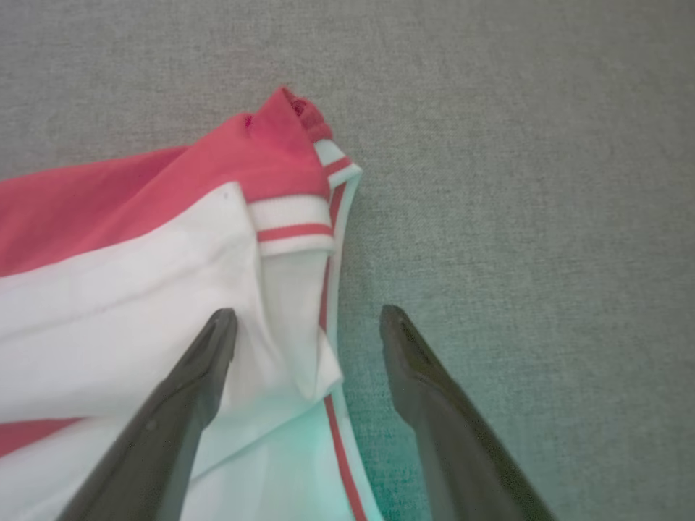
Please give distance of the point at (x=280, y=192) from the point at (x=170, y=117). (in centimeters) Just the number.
7.3
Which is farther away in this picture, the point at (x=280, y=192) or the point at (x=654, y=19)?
point at (x=654, y=19)
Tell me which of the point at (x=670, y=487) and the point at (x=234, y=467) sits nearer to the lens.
point at (x=234, y=467)
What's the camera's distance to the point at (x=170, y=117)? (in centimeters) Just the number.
14.5
